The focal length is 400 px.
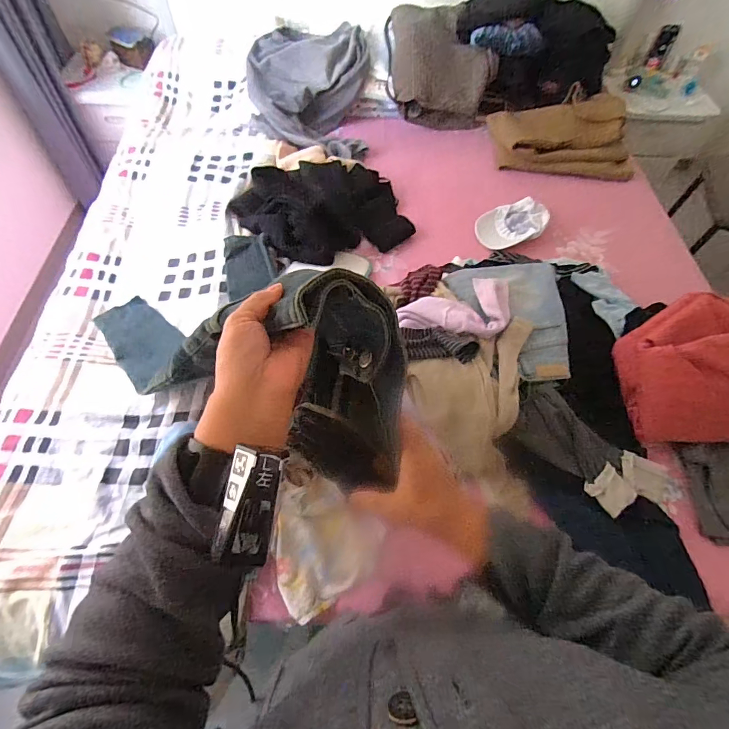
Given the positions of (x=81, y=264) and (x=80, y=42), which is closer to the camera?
(x=81, y=264)

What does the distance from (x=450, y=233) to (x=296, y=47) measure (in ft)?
2.80

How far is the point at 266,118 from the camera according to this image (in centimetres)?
134.8

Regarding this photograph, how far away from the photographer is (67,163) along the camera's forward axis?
5.072 feet

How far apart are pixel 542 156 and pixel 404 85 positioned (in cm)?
53.7

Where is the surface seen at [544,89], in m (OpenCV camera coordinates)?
(0.631, -0.962, 1.441)

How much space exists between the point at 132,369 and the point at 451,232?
0.96 meters

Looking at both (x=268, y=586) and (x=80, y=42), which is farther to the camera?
(x=80, y=42)

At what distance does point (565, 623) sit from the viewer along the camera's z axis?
30.6 cm

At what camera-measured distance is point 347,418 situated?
489 millimetres

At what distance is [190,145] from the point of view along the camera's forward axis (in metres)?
1.30

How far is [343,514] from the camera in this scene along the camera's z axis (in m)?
0.76

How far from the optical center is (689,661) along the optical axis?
26.1cm

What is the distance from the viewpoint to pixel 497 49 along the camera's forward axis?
4.602ft

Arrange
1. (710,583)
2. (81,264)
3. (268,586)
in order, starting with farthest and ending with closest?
(81,264) → (710,583) → (268,586)

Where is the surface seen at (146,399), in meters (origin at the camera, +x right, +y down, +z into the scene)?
(-0.457, 0.075, 0.839)

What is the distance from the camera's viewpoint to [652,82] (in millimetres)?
1669

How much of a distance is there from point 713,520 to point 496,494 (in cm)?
46.4

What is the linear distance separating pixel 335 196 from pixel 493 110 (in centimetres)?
80.1

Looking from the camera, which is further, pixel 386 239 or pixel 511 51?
pixel 511 51

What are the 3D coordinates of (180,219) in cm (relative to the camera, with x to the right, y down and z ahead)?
(-51.1, -40.0, 112.3)

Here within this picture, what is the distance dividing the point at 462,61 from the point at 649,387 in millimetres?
1254

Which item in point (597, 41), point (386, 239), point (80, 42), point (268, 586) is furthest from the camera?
point (80, 42)
